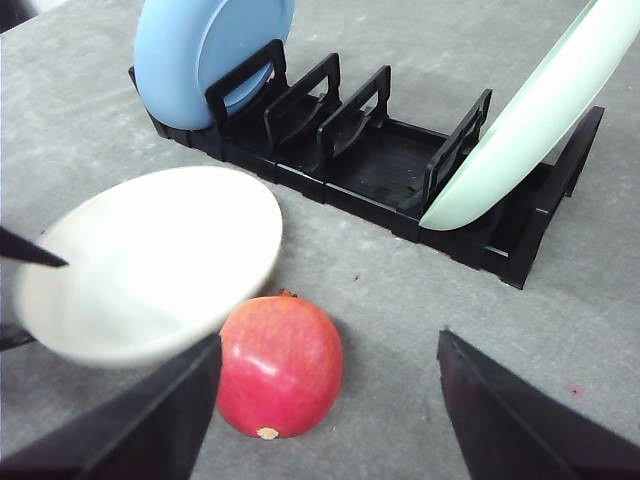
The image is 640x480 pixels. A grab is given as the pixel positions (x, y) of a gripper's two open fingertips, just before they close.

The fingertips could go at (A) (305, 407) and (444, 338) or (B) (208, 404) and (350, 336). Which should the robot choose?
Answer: B

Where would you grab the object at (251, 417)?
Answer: [[222, 371], [358, 364]]

